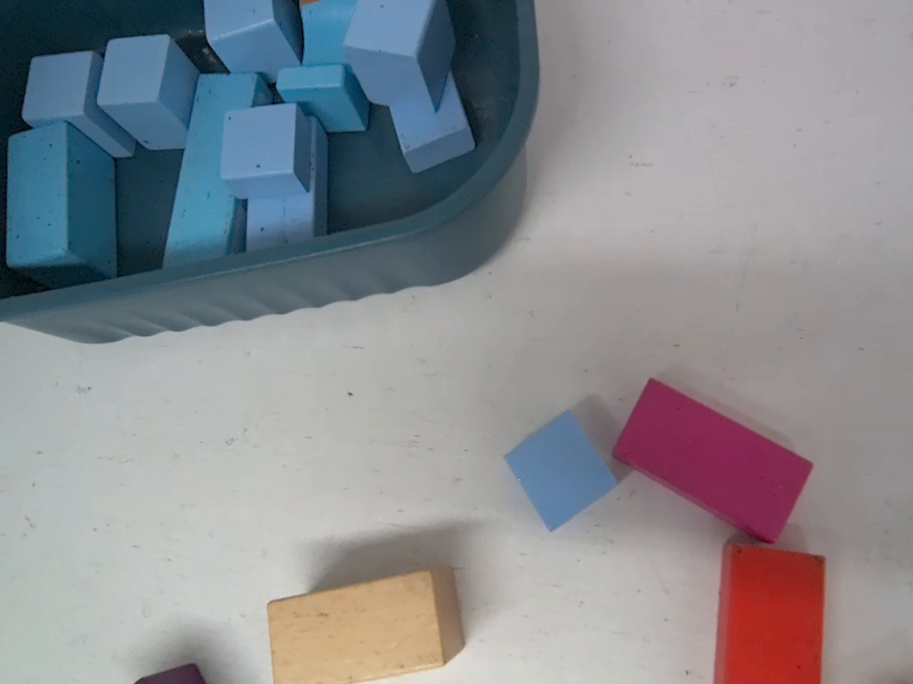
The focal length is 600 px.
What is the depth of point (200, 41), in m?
0.284
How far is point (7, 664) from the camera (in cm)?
24.9
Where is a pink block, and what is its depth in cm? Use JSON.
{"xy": [683, 445], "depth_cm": 20.7}
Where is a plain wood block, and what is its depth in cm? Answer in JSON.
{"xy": [369, 631], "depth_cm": 19.8}
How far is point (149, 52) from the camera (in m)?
0.253
